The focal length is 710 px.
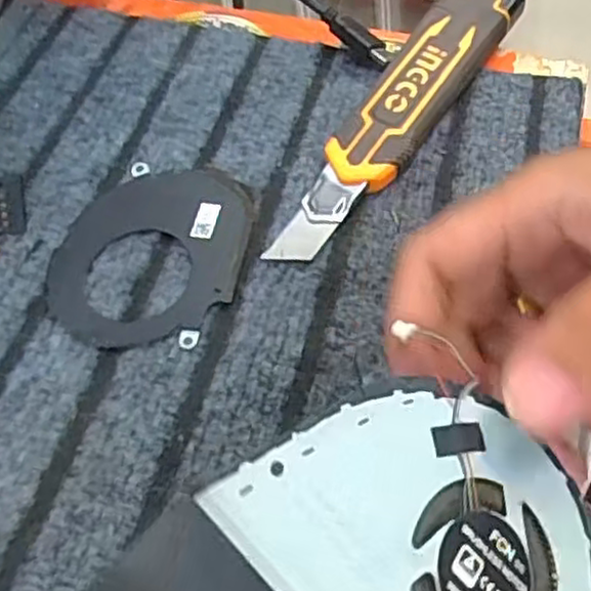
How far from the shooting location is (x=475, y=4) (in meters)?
0.32

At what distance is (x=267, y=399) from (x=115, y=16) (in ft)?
0.74

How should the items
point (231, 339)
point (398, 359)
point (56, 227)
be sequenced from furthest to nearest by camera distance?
point (56, 227) > point (231, 339) > point (398, 359)

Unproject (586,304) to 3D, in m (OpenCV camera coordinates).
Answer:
(0.071, 0.003, 0.168)

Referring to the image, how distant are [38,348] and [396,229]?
141mm

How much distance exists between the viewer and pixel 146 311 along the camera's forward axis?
0.29 meters

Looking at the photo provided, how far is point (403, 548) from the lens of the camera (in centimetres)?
16.4

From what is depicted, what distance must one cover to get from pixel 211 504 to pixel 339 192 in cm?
16.7

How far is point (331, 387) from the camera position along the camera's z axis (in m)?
0.26

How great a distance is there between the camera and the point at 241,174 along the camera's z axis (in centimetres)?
31.3

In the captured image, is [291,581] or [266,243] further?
[266,243]

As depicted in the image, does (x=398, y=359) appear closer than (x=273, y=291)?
Yes

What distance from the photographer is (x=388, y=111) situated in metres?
0.30

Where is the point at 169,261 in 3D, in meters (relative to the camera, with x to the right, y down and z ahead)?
(-0.049, -0.015, 0.297)

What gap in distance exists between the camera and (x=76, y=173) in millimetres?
325

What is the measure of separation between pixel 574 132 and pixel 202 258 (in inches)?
6.81

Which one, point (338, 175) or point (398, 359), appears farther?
point (338, 175)

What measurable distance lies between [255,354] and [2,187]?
4.92 inches

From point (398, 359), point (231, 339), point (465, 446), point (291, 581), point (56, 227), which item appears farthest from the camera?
point (56, 227)

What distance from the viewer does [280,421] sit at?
0.26 metres

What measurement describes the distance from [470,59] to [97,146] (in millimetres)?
173

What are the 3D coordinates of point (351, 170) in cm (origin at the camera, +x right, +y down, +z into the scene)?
(2.4, -5.2, 29.3)

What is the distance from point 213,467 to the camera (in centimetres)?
25.8
